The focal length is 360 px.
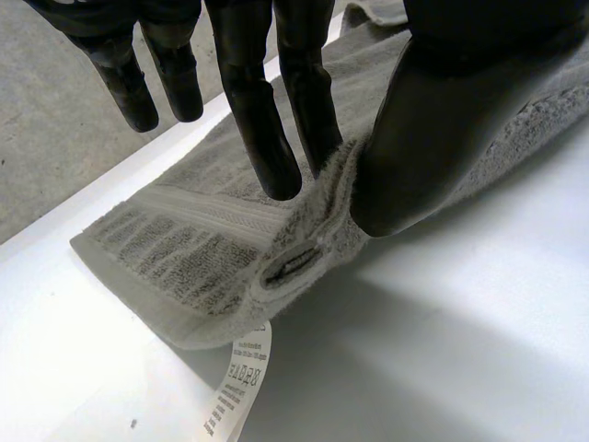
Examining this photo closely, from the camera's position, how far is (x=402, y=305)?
0.153 meters

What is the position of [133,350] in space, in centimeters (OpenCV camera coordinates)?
(-8.8, 6.9, 19.5)

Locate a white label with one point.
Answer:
(241, 382)

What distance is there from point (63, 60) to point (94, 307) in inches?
20.94

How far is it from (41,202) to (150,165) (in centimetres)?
24.0

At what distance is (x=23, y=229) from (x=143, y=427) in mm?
597

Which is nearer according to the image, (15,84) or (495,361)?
(495,361)

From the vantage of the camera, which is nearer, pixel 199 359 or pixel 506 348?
pixel 506 348

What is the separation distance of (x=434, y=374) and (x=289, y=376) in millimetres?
56

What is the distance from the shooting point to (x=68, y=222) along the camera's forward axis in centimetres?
48.0

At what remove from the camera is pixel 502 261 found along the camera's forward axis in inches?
5.99

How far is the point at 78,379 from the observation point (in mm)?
195

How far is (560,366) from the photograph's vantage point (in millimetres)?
116

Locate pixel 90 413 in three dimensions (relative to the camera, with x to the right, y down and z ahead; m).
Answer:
(-0.098, 0.091, 0.171)

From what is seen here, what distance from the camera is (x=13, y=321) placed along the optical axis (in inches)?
11.62

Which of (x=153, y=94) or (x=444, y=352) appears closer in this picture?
(x=444, y=352)

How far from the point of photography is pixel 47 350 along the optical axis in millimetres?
233

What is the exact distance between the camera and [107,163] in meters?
0.659
